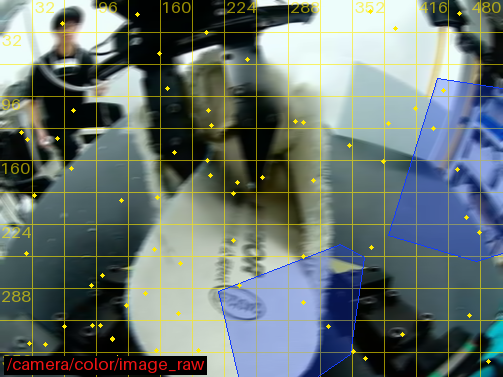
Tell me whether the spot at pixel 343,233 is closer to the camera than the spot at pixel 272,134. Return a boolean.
false
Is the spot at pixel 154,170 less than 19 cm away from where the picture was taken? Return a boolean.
true
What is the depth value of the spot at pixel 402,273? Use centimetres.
12.6
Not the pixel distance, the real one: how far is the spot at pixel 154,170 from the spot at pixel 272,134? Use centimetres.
6.2
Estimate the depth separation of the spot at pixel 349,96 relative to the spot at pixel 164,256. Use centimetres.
22.3
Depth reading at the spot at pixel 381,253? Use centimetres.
14.2
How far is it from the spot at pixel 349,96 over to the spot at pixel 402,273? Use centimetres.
27.8
